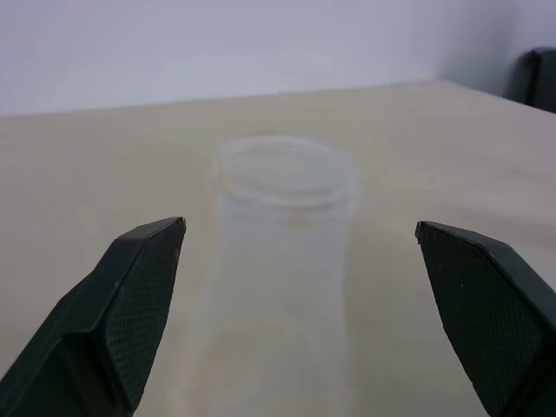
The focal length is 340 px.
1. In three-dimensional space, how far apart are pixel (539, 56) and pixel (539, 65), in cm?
About 2.1 cm apart.
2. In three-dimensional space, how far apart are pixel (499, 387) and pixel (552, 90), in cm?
About 100.0 cm apart.
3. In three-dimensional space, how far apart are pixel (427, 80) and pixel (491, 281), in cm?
About 83.5 cm apart.
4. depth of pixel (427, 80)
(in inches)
I'd estimate 30.8 in.
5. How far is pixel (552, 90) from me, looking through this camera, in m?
Around 0.796 m.
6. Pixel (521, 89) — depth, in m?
Looks like 0.874 m.
